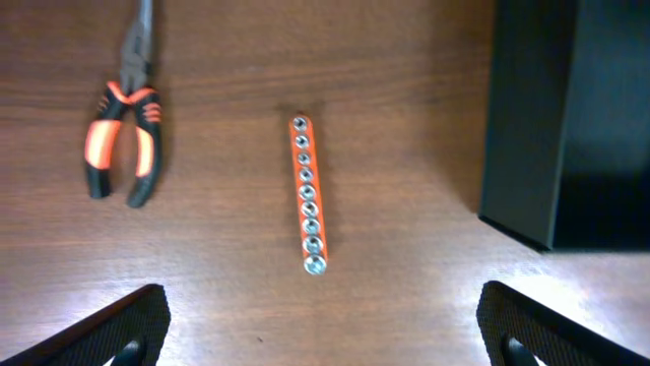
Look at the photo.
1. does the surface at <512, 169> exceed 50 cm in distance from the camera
No
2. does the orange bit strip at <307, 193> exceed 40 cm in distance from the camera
No
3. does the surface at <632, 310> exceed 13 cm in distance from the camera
Yes
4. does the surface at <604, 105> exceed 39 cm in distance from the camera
No
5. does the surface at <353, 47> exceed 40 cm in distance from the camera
No
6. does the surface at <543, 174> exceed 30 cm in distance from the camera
No
